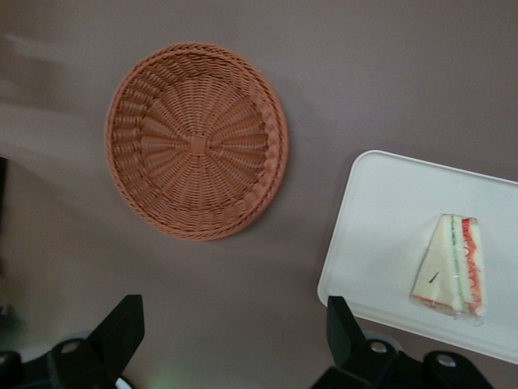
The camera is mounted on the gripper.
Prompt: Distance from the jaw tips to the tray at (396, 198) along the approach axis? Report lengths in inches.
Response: The forward distance from the fingertips along the approach axis to the tray at (396, 198) is 12.5 inches.

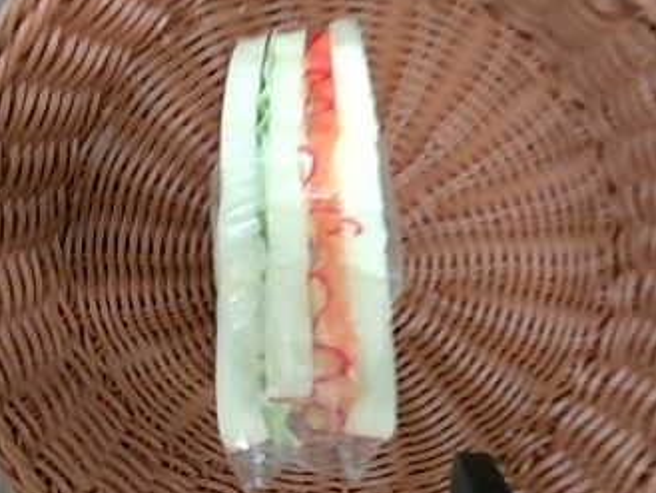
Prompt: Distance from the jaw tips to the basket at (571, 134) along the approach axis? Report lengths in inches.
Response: The forward distance from the fingertips along the approach axis to the basket at (571, 134) is 5.6 inches.

